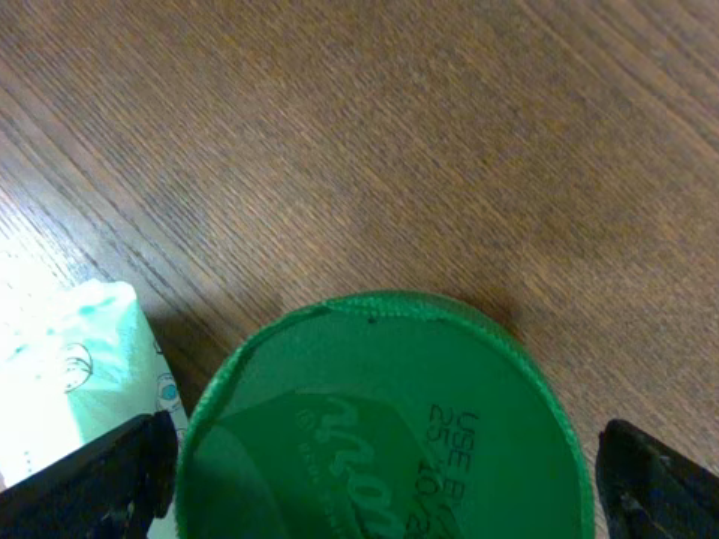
less depth (the spot at <650, 505> vs the spot at <252, 271>): the spot at <650, 505>
range to the spot at <641, 119>: 0.14 m
how much farther the spot at <173, 210> is than the spot at <683, 184>: 0.03 m
range to the spot at <349, 101>: 0.16 m
distance the spot at <683, 184> to the spot at <252, 271>: 0.14 m
